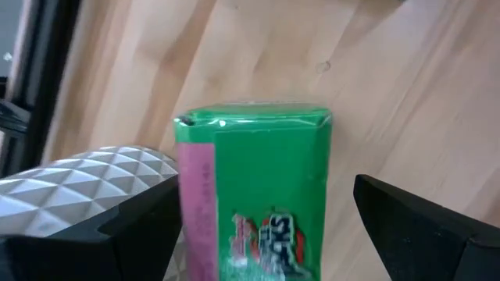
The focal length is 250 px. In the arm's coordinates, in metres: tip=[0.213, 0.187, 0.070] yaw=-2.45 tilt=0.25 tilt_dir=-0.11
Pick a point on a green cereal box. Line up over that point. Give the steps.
Green cereal box: at (258, 194)
Going straight down, the gripper lands at: (275, 186)
Gap right in the image ≈ -0.001 m
Gap up in the image ≈ 0.011 m, ignoring height (the point only appears below the landing spot because of the viewpoint)
Image right, in the arm's axes = (cos(yaw), sin(yaw)) = (cos(-2.45), sin(-2.45)) = (-0.770, -0.638)
Image up, in the arm's axes = (-sin(yaw), cos(yaw)) = (0.638, -0.770)
Move = gap right × image right + gap up × image up = -0.001 × (-0.770, -0.638) + 0.011 × (0.638, -0.770) = (0.008, -0.008) m
Target = tip + move = (0.213, 0.187) + (0.008, -0.008) = (0.221, 0.179) m
Distance to move = √(0.008² + (-0.008)²) = 0.011 m
Lined up before the move (within 0.02 m)? 0.011 < 0.02, so yes
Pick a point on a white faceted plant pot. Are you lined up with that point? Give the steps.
White faceted plant pot: at (78, 187)
Going straight down, the gripper lands at: (275, 186)
Gap right in the image ≈ -0.101 m
Gap up in the image ≈ -0.007 m
Image right, in the arm's axes = (cos(yaw), sin(yaw)) = (cos(-2.45), sin(-2.45)) = (-0.770, -0.638)
Image up, in the arm's axes = (-sin(yaw), cos(yaw)) = (0.638, -0.770)
Move = gap right × image right + gap up × image up = -0.101 × (-0.770, -0.638) + (-0.007) × (0.638, -0.770) = (0.073, 0.070) m
Target = tip + move = (0.213, 0.187) + (0.073, 0.070) = (0.286, 0.257) m
Distance to move = √(0.073² + 0.070²) = 0.101 m
Lined up (within 0.02 m)? 0.101 ≥ 0.02, so no
